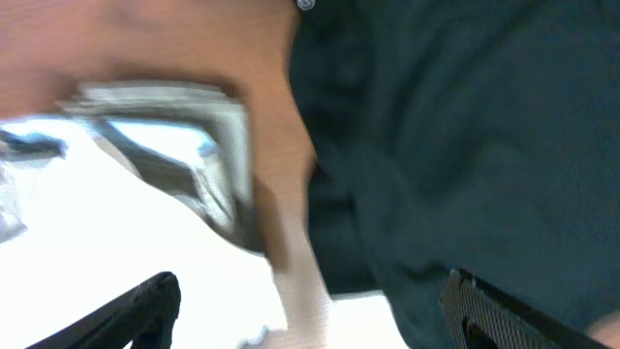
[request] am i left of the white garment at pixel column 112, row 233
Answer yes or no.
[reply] No.
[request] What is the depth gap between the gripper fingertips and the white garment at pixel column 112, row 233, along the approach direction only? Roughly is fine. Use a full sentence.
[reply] The white garment at pixel column 112, row 233 lies ahead of the gripper tips, along the gripper axis, by 14 cm.
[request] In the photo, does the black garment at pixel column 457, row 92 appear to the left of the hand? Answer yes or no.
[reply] No.
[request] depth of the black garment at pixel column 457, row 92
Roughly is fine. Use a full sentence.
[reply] The range from the camera to the black garment at pixel column 457, row 92 is 33 cm.
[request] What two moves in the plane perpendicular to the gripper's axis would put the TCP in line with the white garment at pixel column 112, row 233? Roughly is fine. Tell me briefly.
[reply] Move 16 cm left and 8 cm down.
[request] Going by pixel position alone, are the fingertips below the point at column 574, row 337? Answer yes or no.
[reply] No.
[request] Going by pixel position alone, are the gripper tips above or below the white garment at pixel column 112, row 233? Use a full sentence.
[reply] The gripper tips appear below the white garment at pixel column 112, row 233 in the image.
